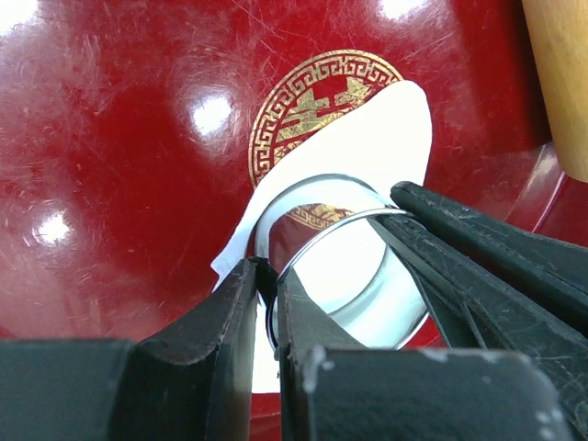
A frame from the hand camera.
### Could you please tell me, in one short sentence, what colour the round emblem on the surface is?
The round emblem is gold.

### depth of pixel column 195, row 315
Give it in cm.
About 9.1cm.

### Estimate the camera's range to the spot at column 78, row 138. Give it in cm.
About 11.4cm.

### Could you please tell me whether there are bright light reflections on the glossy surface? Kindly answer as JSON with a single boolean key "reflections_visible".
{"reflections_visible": true}

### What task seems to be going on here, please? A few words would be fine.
Placing or lifting a ring-shaped object

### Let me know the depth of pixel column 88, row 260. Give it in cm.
About 13.1cm from the camera.

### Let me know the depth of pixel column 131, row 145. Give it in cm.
Its depth is about 12.1cm.

